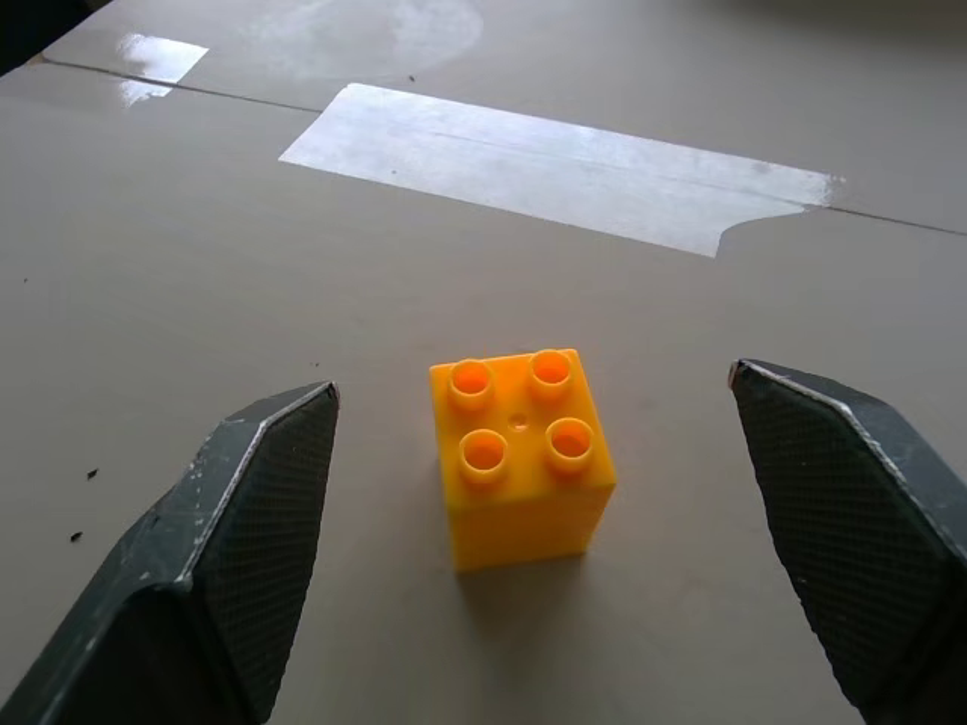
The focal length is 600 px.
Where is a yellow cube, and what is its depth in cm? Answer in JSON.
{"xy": [525, 459], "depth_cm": 11.2}
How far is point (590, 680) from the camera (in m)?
0.119
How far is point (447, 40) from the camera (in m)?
0.297
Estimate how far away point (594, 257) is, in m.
0.198
